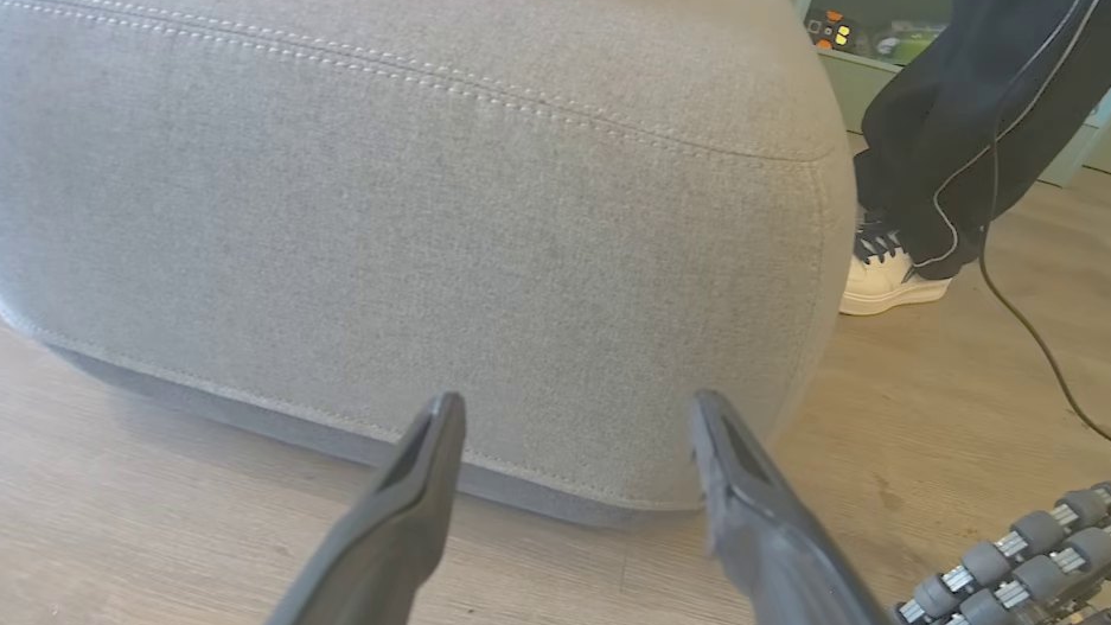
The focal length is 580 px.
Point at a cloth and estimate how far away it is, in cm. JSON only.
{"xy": [943, 103], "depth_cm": 71.9}
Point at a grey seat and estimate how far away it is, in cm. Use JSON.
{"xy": [342, 180], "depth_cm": 27.1}
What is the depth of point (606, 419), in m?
0.32
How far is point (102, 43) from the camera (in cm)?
26.8
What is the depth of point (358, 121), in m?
0.26
